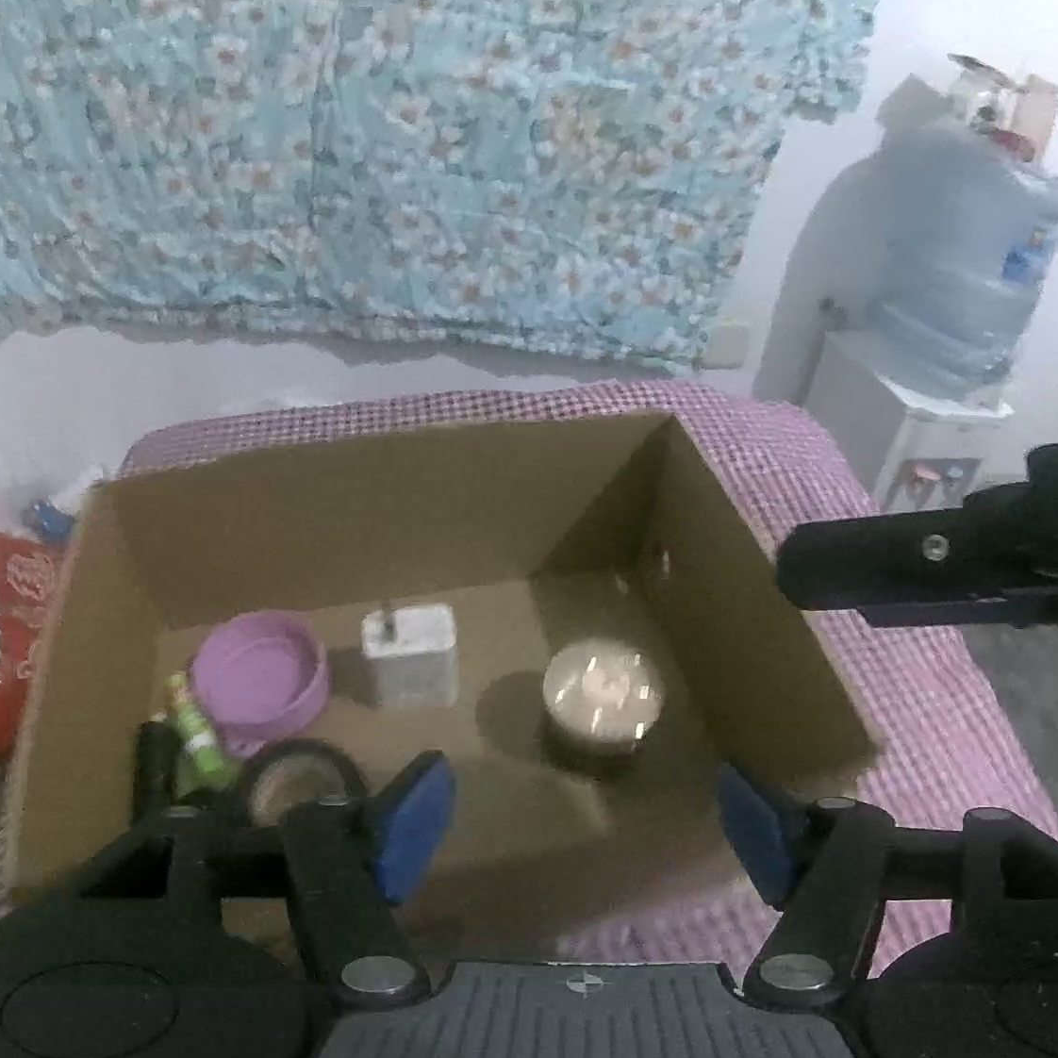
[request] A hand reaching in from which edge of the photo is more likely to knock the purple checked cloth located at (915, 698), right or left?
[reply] right
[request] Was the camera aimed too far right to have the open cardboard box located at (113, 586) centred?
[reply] yes
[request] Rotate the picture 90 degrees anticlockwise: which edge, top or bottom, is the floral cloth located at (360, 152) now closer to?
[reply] bottom
